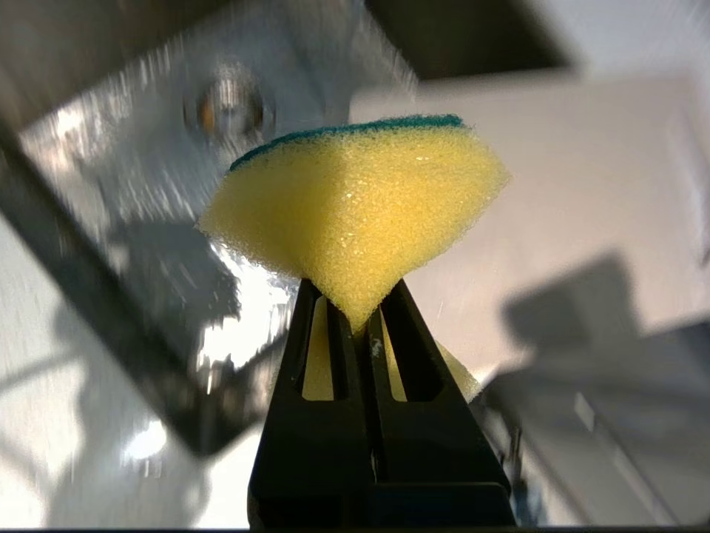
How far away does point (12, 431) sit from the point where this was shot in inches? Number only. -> 13.2
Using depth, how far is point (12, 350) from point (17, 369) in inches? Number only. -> 0.6
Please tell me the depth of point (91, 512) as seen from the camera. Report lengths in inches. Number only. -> 13.3
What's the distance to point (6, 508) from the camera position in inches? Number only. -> 12.8
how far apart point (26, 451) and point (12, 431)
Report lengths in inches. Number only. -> 0.7
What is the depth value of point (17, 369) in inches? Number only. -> 13.3
